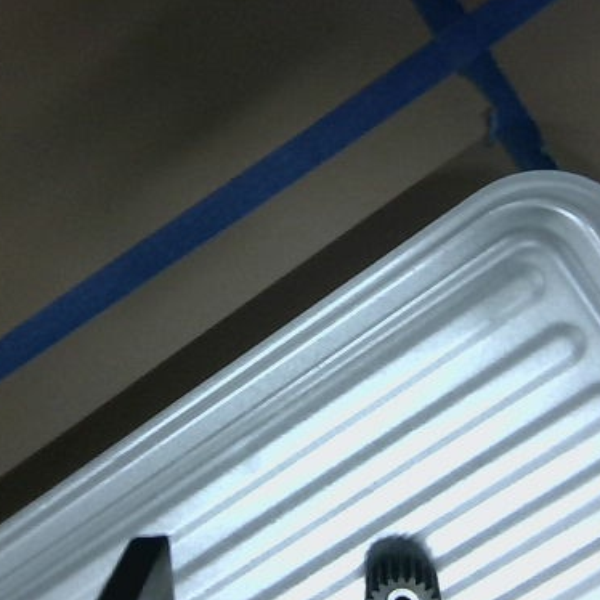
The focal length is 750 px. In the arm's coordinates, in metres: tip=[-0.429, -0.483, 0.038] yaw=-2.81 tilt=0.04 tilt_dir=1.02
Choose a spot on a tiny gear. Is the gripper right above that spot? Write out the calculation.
Tiny gear: at (401, 597)
Going straight down, the gripper lands at: (385, 454)
Gap right in the image ≈ 0.004 m
Gap up in the image ≈ -0.041 m
Image right, in the arm's axes = (cos(yaw), sin(yaw)) = (cos(-2.81), sin(-2.81)) = (-0.946, -0.326)
Image up, in the arm's axes = (-sin(yaw), cos(yaw)) = (0.326, -0.946)
Move = gap right × image right + gap up × image up = 0.004 × (-0.946, -0.326) + (-0.041) × (0.326, -0.946) = (-0.017, 0.037) m
Target = tip + move = (-0.429, -0.483) + (-0.017, 0.037) = (-0.446, -0.446) m
Distance to move = √((-0.017)² + 0.037²) = 0.041 m
Lined up (within 0.02 m)? 0.041 ≥ 0.02, so no
